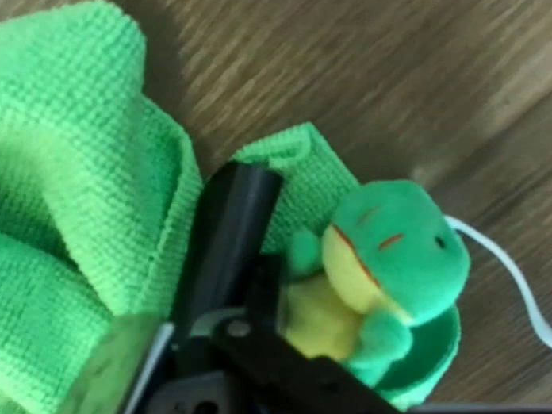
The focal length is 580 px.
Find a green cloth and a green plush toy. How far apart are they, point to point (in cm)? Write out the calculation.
Green cloth: pixel (11, 175), depth ~ 14.4 cm
Green plush toy: pixel (378, 273), depth ~ 13.5 cm
Offset across the image ~ 9.3 cm
Depth offset = 14.4 - 13.5 = 0.9 cm
Distance = sqrt(offset across the image**2 + depth offset**2) = sqrt(9.3**2 + 0.9**2) = 9.3 cm
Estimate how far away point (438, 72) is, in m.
0.158
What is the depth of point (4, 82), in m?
0.124
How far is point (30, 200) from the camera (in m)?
0.151
